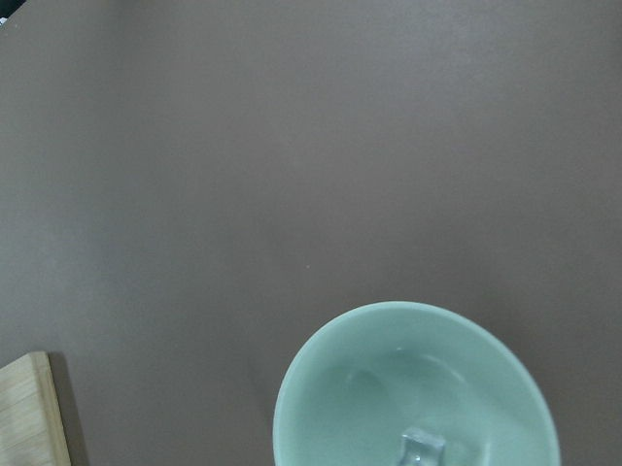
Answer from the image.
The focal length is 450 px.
**Question:** which one is more distant the spot at (148, 51) or the spot at (238, 420)
**Answer:** The spot at (148, 51).

**Question:** Estimate the distance from the camera to the spot at (364, 402). A rough figure will do.
**Answer:** Around 26cm.

**Question:** How far from the camera would you say the spot at (165, 418) is? A rough figure will do.
**Answer:** Around 32cm.

**Question:** Now determine: the spot at (175, 75) or the spot at (600, 27), which is farther from the camera?
**Answer:** The spot at (175, 75).

